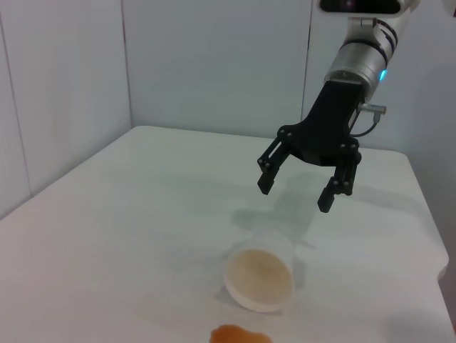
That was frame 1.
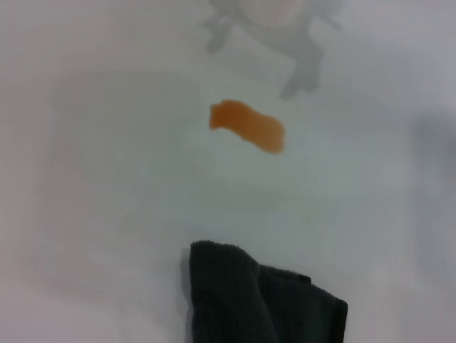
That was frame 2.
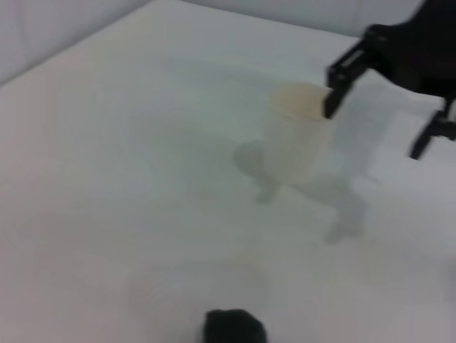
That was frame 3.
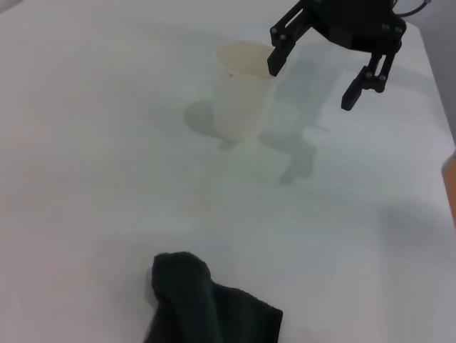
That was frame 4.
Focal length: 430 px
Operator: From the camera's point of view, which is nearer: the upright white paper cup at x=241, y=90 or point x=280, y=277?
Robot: That's point x=280, y=277.
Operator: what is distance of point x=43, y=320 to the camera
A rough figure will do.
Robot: Estimated at 272 millimetres.
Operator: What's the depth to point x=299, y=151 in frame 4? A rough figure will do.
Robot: Its depth is about 449 millimetres.
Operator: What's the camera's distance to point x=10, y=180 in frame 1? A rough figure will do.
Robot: 620 millimetres from the camera.
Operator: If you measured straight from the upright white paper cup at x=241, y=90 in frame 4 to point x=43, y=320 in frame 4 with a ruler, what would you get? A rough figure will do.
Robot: Estimated: 242 millimetres.
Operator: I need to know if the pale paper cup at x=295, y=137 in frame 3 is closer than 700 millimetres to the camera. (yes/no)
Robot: yes
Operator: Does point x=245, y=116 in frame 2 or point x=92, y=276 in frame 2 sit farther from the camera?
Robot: point x=245, y=116 in frame 2
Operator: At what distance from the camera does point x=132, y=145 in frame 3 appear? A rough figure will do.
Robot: Its depth is about 446 millimetres.
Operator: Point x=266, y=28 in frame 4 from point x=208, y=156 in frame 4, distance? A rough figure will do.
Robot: I get 340 millimetres.
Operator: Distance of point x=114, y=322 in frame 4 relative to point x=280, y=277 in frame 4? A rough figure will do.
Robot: Around 123 millimetres.
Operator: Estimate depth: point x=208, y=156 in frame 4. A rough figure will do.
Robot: Estimated at 420 millimetres.
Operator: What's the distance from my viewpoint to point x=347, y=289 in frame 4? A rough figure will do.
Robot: Maybe 327 millimetres.
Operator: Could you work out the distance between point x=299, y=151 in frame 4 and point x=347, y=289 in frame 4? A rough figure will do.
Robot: ~164 millimetres
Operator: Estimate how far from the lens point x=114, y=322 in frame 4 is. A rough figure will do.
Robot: Estimated at 278 millimetres.
